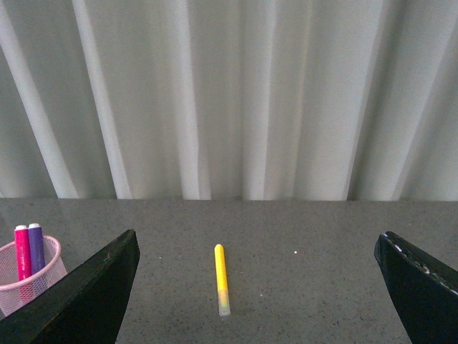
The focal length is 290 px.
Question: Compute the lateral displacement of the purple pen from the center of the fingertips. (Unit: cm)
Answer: Looks like 26.6 centimeters left.

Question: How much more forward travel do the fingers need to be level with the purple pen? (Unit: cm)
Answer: Roughly 21.0 centimeters ahead of the tips.

